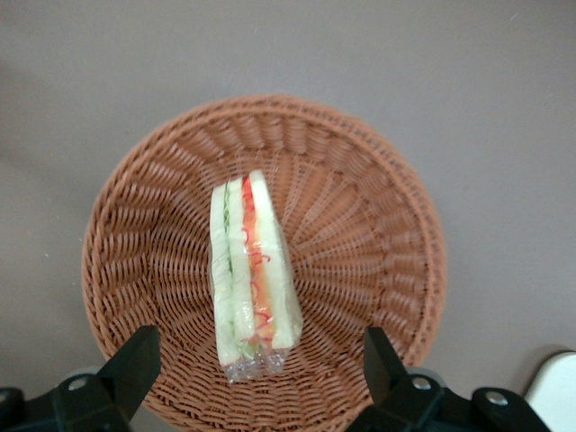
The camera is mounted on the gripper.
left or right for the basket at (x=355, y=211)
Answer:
right
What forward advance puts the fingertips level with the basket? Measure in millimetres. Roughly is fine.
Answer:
161 millimetres
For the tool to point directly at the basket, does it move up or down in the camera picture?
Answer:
up
